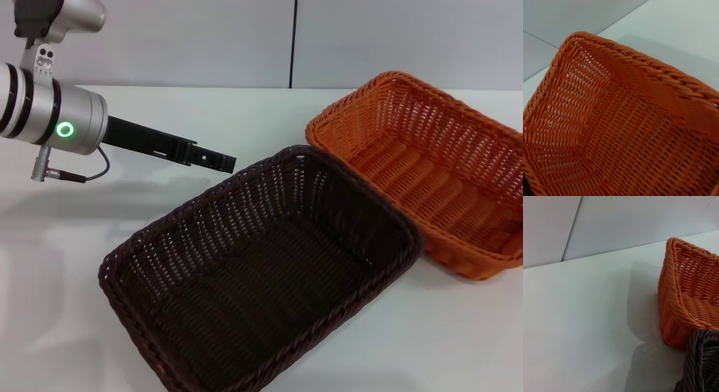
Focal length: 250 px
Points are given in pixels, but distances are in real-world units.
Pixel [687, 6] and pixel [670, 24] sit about 0.038 meters from each other.
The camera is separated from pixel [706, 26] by 0.347 meters.
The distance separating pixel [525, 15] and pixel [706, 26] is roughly 0.281 meters.
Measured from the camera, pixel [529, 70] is 0.518 meters away.
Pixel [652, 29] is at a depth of 0.390 meters.
